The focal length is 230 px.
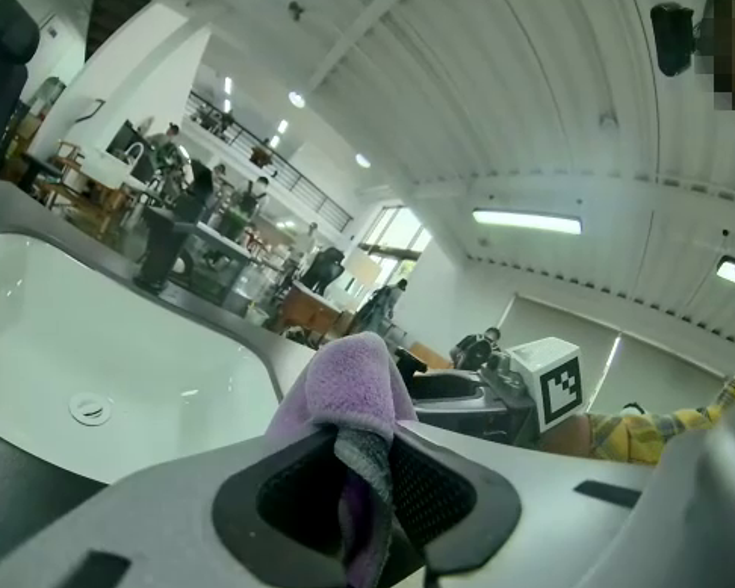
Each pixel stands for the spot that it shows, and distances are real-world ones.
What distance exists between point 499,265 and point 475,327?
49.05 inches

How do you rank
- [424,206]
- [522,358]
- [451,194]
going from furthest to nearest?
[424,206] → [451,194] → [522,358]

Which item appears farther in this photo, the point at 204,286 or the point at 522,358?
the point at 204,286

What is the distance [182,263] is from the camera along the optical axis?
1.457 m

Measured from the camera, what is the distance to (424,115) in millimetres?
2065

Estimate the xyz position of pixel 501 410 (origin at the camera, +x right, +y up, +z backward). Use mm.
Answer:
(123, -104, -178)

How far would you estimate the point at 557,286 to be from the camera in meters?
3.095

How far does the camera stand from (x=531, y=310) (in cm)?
336.1

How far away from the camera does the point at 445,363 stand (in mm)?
3450

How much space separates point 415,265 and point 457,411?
5.033m

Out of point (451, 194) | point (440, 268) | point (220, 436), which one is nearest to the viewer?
point (220, 436)

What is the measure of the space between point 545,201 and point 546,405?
9.259 feet

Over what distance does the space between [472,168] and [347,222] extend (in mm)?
4412

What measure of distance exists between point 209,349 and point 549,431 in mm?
427

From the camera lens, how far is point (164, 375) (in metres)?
0.181

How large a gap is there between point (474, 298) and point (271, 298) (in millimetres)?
3463

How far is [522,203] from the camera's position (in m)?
2.325

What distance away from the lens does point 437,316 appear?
424.7 cm

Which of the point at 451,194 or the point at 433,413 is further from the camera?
the point at 451,194

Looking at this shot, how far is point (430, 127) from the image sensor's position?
86.02 inches

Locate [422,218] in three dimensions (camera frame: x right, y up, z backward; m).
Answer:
(0.890, 1.219, -3.582)

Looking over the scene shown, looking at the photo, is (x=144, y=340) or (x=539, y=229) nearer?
(x=144, y=340)

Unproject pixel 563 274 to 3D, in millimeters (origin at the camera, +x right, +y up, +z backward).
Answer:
(2963, 336, -2912)
